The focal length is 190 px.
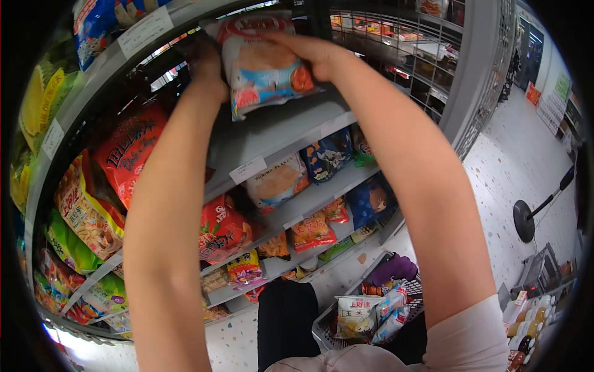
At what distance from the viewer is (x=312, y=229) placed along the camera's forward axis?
0.593 meters

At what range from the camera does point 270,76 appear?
0.220 m

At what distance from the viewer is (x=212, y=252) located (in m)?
0.304

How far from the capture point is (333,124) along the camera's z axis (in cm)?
28.5

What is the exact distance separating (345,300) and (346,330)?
5.16 inches

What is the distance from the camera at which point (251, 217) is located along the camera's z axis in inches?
18.04

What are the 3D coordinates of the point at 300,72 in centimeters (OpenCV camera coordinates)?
(0.0, -16.2, 24.0)

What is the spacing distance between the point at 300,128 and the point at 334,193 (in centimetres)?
22.5

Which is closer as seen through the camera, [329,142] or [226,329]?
[329,142]

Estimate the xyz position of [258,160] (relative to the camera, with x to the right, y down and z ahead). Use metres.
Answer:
(-0.058, -0.036, 0.259)

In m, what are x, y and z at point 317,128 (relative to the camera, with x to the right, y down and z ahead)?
(0.025, -0.088, 0.282)

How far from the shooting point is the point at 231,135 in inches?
12.30

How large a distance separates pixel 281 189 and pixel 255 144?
153 millimetres

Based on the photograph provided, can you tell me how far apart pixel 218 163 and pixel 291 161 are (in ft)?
0.517

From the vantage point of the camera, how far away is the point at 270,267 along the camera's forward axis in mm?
608

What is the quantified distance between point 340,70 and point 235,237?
320mm

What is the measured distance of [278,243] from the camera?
600mm

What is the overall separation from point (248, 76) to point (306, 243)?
535mm

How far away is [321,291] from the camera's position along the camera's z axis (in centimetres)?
83.1

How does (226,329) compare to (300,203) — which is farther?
(226,329)
